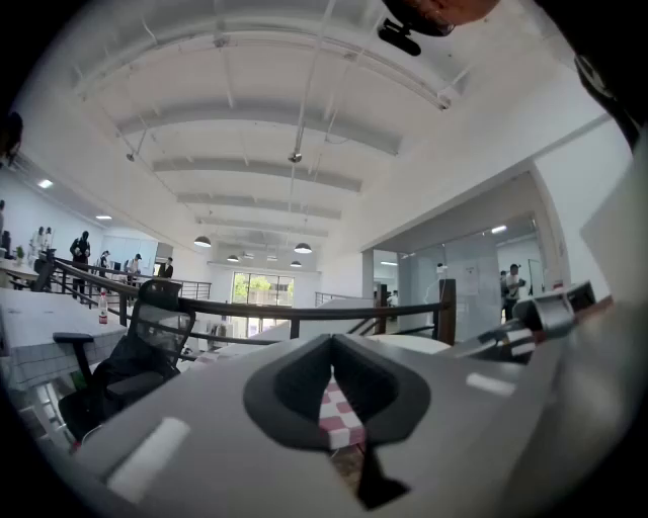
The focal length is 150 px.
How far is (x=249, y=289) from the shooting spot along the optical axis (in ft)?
18.233

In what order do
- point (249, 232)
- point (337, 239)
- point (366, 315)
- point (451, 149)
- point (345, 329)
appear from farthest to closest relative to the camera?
point (249, 232) > point (337, 239) > point (345, 329) > point (451, 149) > point (366, 315)

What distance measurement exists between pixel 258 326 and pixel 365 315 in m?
5.445

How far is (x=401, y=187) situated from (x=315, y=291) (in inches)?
188.75

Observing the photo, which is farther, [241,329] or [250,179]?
[241,329]

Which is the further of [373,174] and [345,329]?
[373,174]

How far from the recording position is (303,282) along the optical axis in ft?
19.632

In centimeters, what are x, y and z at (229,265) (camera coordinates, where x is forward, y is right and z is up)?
(555.6, -394.4, -23.5)

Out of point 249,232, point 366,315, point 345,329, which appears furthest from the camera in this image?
point 249,232

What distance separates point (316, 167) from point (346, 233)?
2.021 meters

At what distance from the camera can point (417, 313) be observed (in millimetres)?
1276

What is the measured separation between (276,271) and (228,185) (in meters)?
3.487

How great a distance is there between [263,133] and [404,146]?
2.495m

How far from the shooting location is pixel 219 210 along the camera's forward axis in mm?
4366

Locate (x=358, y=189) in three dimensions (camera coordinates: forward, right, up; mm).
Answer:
(3600, 794, 1763)

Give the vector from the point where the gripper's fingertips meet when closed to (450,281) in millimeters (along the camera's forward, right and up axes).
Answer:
(1367, 1404, -201)

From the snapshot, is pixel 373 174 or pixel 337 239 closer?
pixel 373 174

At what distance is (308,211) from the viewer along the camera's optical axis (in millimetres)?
4637

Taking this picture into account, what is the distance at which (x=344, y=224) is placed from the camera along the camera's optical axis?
4605mm

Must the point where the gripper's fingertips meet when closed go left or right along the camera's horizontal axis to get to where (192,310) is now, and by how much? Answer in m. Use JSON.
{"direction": "left", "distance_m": 0.819}

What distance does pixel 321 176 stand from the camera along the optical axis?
131.68 inches

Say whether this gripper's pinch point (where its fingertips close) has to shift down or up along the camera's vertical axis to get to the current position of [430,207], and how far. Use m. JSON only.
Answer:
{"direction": "up", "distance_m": 0.723}

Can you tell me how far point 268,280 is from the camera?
5773 millimetres

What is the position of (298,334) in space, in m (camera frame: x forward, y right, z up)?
(0.951, -0.193, -0.499)

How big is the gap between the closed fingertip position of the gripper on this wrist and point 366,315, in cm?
109.7

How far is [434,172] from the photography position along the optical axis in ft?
5.200

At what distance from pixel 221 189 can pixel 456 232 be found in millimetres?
5970
